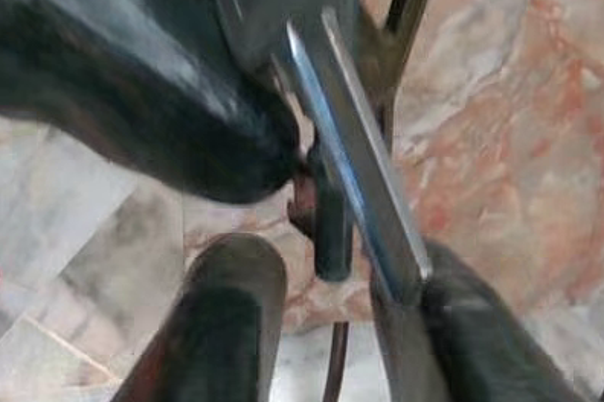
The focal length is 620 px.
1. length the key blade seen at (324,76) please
Around 3.7 cm.
